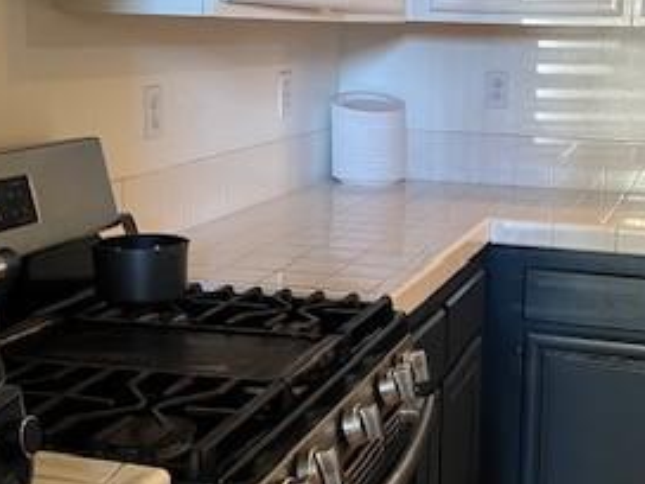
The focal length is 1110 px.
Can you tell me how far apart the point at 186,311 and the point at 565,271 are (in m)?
1.05

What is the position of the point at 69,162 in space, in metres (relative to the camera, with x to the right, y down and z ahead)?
(-0.40, -0.13, 1.82)

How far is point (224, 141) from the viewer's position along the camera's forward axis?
247 cm

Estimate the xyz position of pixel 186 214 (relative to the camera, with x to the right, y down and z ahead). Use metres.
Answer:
(-0.28, -0.06, 2.32)

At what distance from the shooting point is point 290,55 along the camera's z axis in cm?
281

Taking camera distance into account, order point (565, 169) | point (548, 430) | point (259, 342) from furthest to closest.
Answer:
point (565, 169)
point (548, 430)
point (259, 342)

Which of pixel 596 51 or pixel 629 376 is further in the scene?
pixel 596 51

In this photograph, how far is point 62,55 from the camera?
1887mm

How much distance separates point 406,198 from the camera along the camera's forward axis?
2806 mm

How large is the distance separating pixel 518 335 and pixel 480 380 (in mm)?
135

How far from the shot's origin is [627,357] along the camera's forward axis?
2.44 m

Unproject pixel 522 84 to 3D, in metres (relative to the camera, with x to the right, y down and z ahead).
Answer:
(0.56, -0.44, 3.02)

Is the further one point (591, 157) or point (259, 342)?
point (591, 157)

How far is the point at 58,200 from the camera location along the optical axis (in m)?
1.79

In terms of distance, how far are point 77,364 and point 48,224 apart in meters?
0.35

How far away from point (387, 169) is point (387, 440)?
58.9 inches

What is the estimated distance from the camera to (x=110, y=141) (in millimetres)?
2038

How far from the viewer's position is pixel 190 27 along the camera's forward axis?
228cm

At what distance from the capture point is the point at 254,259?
2100 millimetres

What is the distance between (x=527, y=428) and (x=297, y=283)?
895 millimetres

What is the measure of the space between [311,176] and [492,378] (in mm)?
771

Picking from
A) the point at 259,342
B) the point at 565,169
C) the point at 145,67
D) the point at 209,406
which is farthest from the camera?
the point at 565,169
